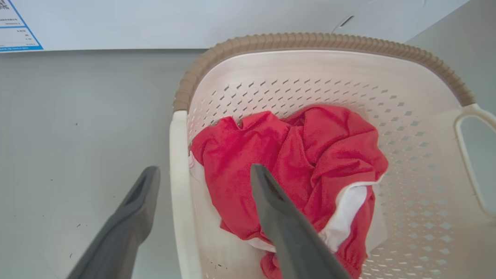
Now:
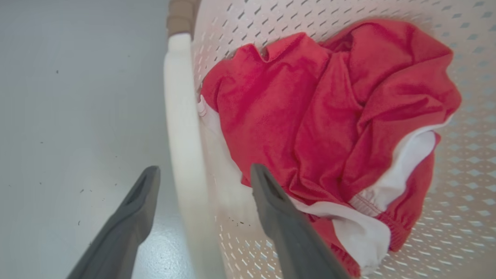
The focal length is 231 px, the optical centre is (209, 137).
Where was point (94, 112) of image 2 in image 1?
[102, 159]
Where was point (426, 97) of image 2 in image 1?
[358, 161]
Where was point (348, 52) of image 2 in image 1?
[302, 126]
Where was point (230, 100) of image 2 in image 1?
[213, 156]
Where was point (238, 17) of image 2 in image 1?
[220, 99]
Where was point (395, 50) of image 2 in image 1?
[336, 126]
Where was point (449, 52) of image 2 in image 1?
[374, 129]
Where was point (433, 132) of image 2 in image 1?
[366, 186]
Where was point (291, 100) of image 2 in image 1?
[261, 159]
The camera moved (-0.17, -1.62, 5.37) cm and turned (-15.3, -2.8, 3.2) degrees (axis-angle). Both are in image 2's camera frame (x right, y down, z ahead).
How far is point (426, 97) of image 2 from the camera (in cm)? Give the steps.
Same point in image 1: (358, 161)
Lens distortion: too large to triangulate
Estimated depth ≈ 17.0 cm
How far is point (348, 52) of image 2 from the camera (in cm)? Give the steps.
Same point in image 1: (302, 126)
Lens distortion: small
Corrected for the turn = (302, 126) rotated by (15.3, 2.8, -3.2) degrees = (318, 55)
Shift in x = 318 - 348 = -30 px
Pixels from centre = 318 - 209 = 109 px
Depth = (focal length · move right - pixels from centre · move ahead) / shift = (231 · (-0.17) - 109 · 5.37) / (-30) = (-39.27 - 585.33) / (-30) = -624.6 / (-30) = 20.8 cm
